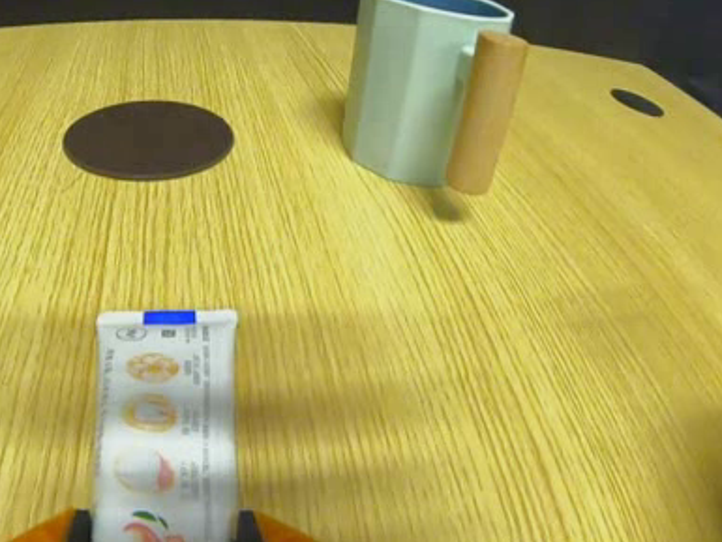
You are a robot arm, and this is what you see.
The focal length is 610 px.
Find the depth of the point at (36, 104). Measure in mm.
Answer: 331
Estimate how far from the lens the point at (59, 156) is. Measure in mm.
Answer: 288
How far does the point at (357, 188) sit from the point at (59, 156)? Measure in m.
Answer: 0.161
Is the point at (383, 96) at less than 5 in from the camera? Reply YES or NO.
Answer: NO
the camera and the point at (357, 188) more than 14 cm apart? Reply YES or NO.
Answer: YES
